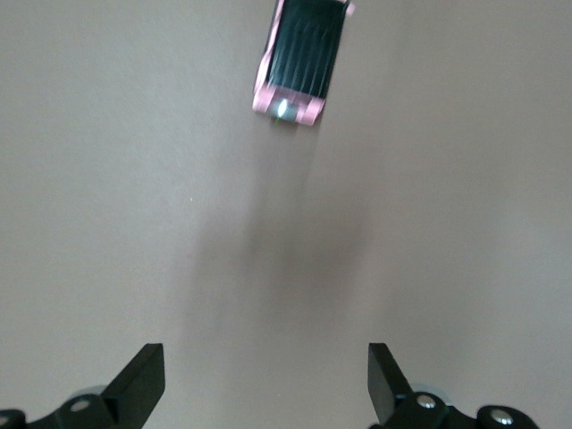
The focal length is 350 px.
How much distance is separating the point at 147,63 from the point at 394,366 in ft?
0.855

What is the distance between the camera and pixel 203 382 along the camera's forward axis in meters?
0.296

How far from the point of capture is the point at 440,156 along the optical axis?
0.302 m

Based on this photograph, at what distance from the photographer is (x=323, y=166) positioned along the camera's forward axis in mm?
288

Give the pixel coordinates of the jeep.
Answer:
(301,58)

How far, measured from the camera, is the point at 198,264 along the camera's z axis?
28.3cm

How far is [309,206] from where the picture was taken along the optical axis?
0.291 meters

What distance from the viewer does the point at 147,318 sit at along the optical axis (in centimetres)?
28.3

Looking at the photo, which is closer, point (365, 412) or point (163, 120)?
point (163, 120)

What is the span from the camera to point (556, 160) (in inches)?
12.57

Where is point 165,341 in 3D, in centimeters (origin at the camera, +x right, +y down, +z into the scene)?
(-10.2, 10.3, 28.7)

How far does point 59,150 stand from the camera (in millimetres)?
258

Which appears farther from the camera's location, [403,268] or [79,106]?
[403,268]

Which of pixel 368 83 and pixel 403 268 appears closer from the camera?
pixel 368 83

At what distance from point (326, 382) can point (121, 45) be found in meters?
0.325

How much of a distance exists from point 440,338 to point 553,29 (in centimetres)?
29.3

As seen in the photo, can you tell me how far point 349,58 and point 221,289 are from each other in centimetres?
21.7

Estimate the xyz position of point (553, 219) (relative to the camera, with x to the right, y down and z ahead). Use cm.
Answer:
(25.2, 0.1, 32.7)
